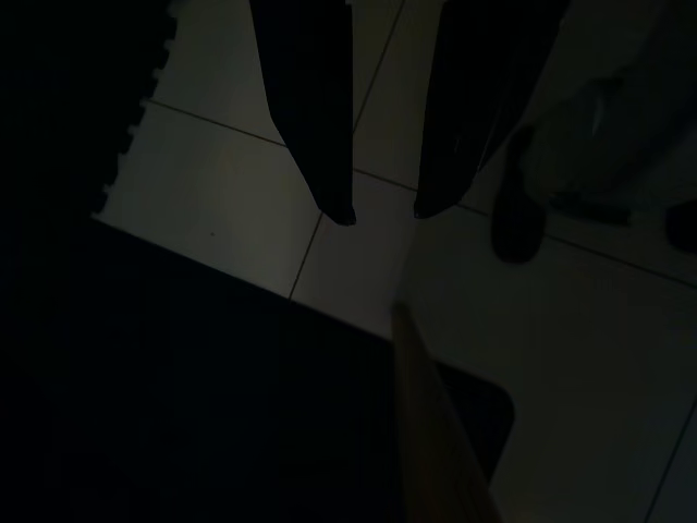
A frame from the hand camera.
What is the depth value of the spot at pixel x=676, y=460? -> About 599 millimetres
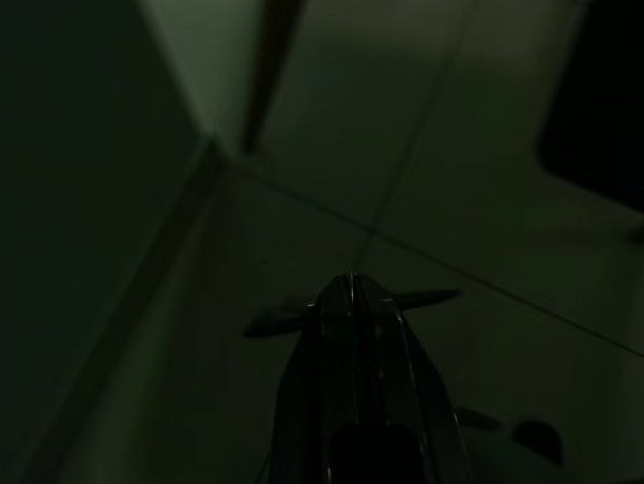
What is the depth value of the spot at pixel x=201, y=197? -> About 697 millimetres
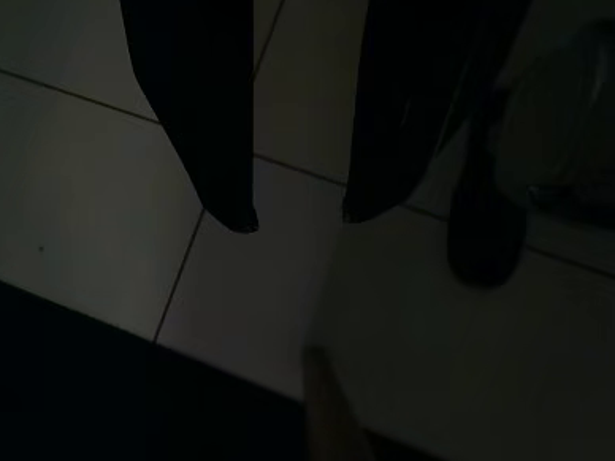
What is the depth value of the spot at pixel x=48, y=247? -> About 697 millimetres
